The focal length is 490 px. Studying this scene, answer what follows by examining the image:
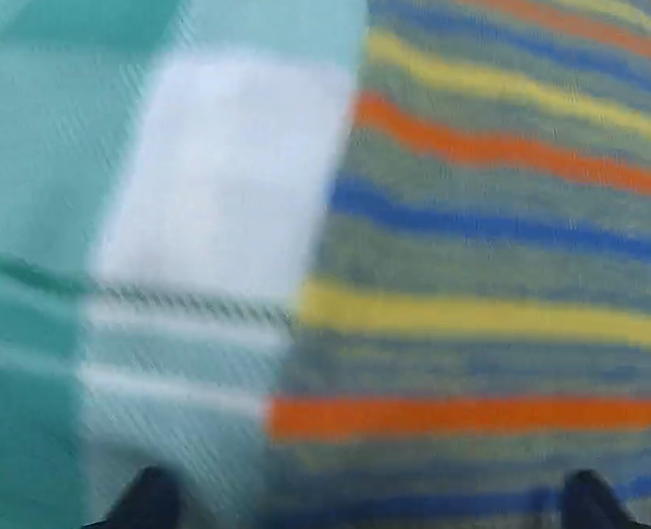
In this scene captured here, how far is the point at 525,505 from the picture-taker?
10.3 centimetres

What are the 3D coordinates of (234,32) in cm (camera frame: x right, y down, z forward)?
(-2.9, -7.3, 14.0)

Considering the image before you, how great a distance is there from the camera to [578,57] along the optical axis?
157 mm

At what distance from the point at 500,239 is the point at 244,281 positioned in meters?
0.065

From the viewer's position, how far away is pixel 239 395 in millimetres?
104

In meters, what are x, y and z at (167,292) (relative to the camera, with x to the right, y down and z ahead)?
(-0.036, 0.006, 0.108)

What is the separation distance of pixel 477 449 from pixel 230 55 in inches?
5.01

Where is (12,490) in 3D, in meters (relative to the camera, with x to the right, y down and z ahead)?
(-0.080, 0.052, 0.094)

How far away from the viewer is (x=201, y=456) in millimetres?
100

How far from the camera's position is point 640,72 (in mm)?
162

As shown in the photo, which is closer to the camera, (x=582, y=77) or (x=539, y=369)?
(x=539, y=369)

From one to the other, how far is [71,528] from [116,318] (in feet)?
0.178

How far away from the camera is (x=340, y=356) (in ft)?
0.351

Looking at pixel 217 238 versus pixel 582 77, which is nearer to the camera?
pixel 217 238

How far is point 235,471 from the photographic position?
0.326ft

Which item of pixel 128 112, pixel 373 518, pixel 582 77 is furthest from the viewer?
pixel 582 77

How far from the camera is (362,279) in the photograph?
0.369 feet

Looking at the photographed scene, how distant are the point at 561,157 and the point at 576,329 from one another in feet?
0.175

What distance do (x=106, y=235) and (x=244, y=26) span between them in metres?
0.079

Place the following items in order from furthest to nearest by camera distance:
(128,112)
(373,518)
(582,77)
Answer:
(582,77)
(128,112)
(373,518)

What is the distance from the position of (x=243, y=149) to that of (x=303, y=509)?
0.088 meters

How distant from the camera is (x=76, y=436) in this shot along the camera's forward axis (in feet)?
0.320

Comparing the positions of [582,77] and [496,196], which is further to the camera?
[582,77]
